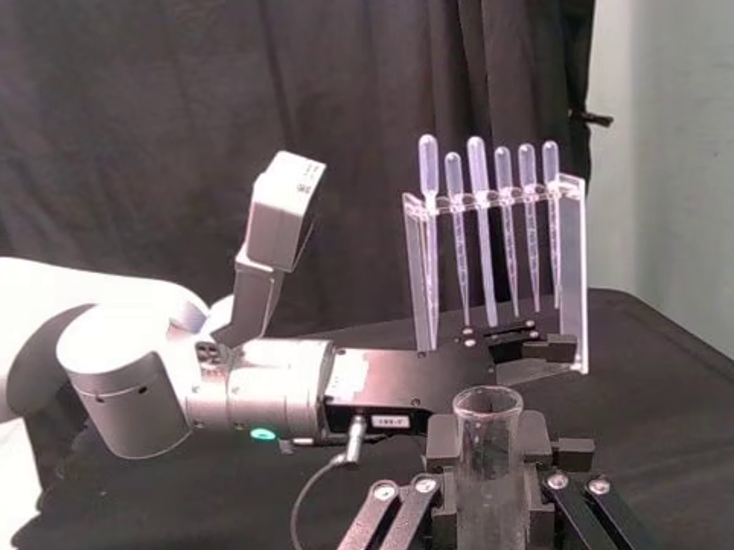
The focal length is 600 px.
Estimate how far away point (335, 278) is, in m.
1.231
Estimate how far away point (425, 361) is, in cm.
35.8
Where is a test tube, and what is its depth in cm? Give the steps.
Position in the image: (486, 427)
Edges: (455, 473), (524, 471)
Apparent size = sqrt((524 - 455)**2 + (473 - 471)**2) = 69 px
Real size ~ 1.7 cm
Distance = focal length * real size / apparent size = 600 * 1.7 / 69 = 14.8 cm
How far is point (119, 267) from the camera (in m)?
1.162
